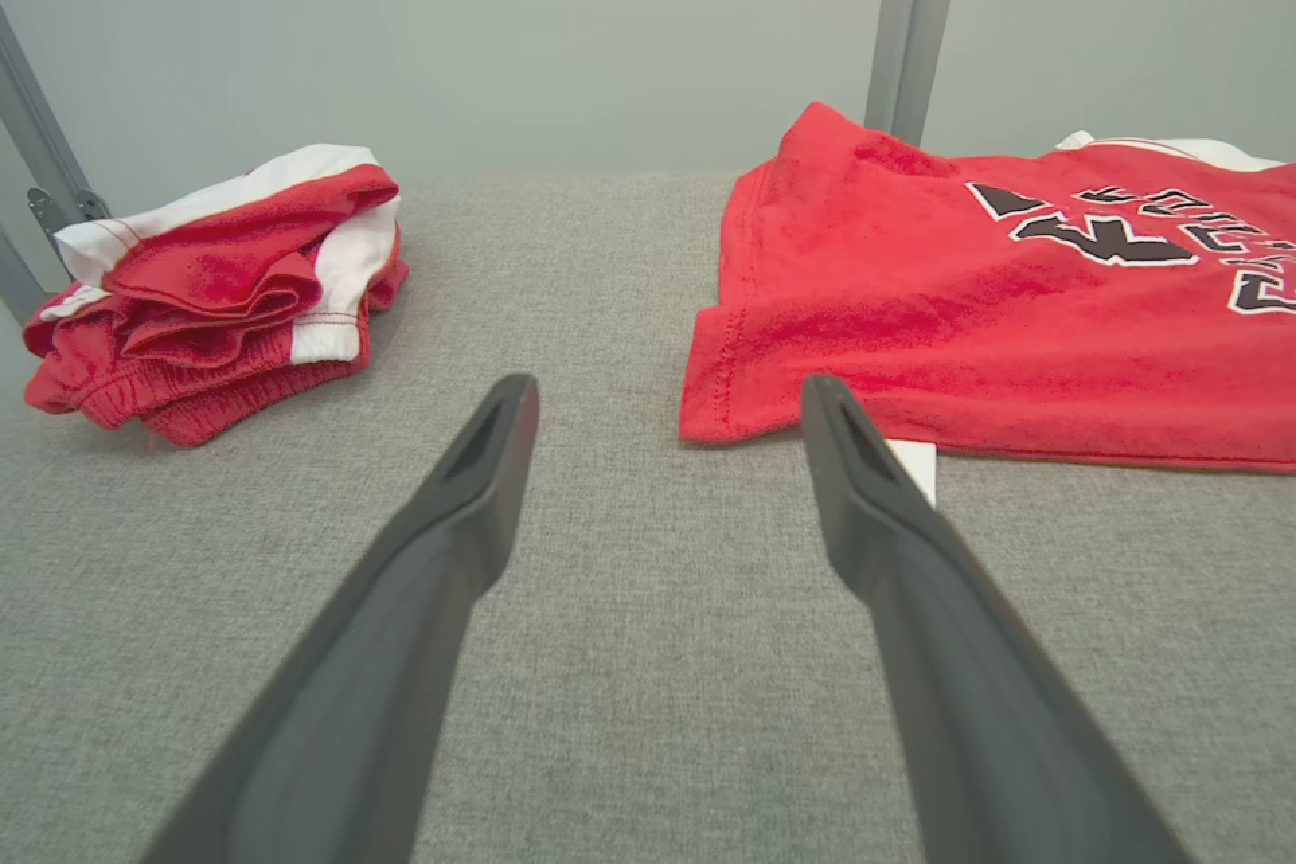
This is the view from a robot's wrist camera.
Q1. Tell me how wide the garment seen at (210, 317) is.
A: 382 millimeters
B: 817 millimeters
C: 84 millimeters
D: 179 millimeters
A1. C

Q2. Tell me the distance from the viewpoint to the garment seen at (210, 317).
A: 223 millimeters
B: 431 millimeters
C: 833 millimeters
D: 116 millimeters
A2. A

